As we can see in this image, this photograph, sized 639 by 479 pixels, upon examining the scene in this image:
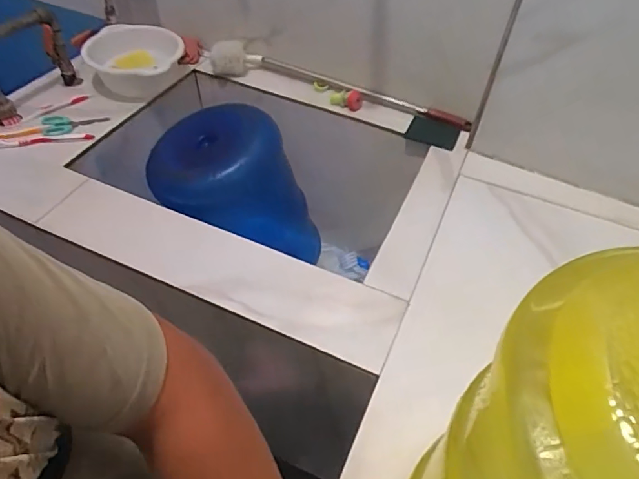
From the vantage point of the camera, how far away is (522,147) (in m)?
0.908

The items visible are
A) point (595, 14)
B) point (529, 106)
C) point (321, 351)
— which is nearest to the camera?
point (321, 351)

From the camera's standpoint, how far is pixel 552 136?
0.875 meters

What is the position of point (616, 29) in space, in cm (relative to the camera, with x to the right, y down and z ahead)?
(45.4, -32.2, 72.6)

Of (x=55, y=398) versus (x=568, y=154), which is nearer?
(x=55, y=398)

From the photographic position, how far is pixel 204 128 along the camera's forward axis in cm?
89.3

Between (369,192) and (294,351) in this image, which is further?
(369,192)

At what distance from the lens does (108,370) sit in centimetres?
29.3

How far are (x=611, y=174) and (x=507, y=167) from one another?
0.177 metres

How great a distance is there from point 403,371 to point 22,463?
462mm

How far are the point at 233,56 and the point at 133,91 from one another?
227mm

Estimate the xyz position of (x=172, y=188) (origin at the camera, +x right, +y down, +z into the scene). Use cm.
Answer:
(-25.6, -9.0, 82.7)

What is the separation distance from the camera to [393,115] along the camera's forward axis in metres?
1.021

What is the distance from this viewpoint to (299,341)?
2.133 feet

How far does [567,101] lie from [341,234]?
2.016ft

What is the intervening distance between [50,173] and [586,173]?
98.4 cm

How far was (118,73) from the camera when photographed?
96.4 centimetres

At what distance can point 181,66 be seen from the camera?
1.125m

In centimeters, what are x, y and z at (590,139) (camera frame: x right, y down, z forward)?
(48.6, -17.9, 85.1)

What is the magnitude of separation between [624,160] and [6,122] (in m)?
1.162

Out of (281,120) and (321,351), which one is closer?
(321,351)

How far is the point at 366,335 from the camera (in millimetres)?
660

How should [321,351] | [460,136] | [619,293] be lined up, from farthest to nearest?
[460,136] → [321,351] → [619,293]
